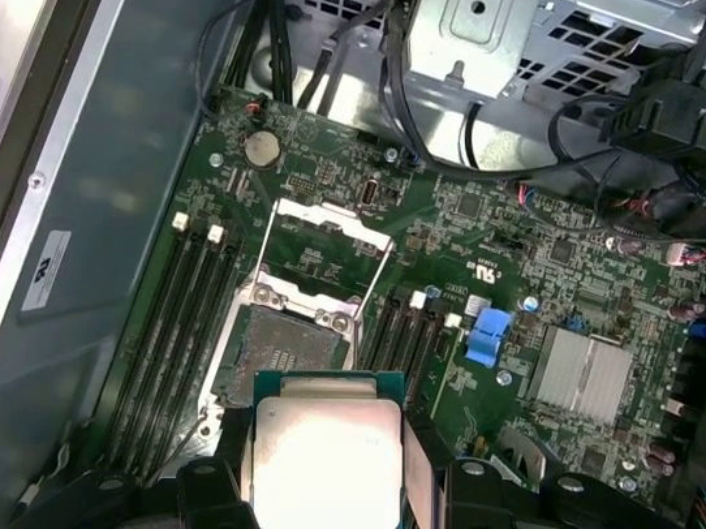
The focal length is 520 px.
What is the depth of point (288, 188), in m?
0.297
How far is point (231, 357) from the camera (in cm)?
28.8
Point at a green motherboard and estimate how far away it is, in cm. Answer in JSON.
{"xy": [455, 243], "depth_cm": 29.4}
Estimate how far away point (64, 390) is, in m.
0.247
